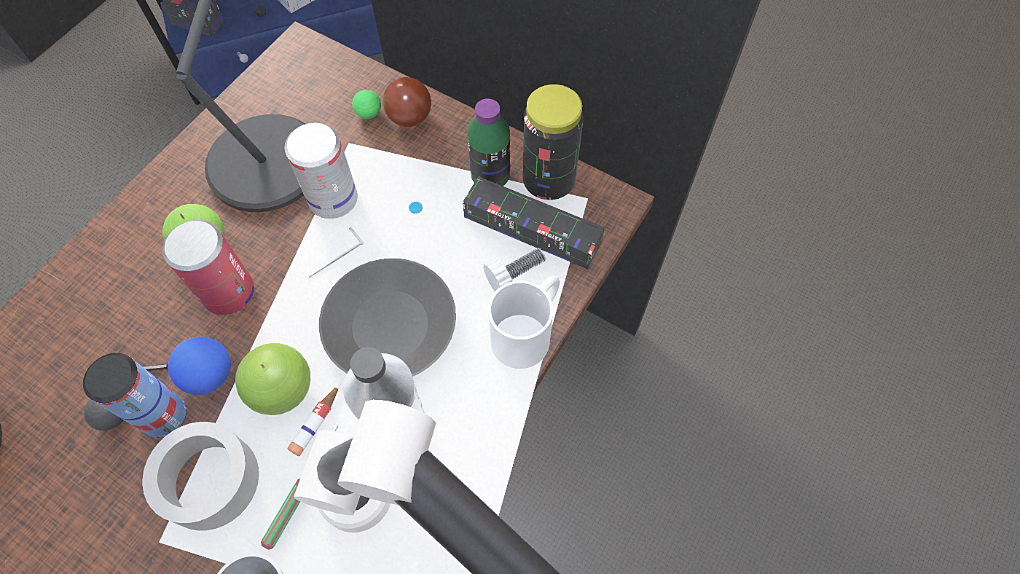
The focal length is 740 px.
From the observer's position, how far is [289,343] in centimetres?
89.8

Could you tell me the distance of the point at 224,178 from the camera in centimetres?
98.8

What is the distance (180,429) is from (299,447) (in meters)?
0.127

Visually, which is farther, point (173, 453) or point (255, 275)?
point (255, 275)

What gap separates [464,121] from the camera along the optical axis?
3.454 ft

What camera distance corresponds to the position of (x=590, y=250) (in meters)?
0.911

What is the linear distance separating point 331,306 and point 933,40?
2.135 m

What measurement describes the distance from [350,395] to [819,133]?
1.781 m

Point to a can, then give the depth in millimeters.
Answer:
(134,395), 747 millimeters

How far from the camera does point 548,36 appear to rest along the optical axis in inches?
44.59

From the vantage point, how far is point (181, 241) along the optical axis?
0.823m

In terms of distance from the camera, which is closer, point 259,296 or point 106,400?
point 106,400

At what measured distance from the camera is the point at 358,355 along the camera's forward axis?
670 millimetres

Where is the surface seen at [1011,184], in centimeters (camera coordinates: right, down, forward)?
(134.5, -27.4, 198.9)

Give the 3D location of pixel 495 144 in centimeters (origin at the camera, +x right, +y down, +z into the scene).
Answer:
(-1.8, -17.6, 91.5)

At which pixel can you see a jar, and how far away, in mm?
(551, 141), 874 mm

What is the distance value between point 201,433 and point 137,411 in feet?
0.223

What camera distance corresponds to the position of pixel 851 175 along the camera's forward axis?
6.574ft
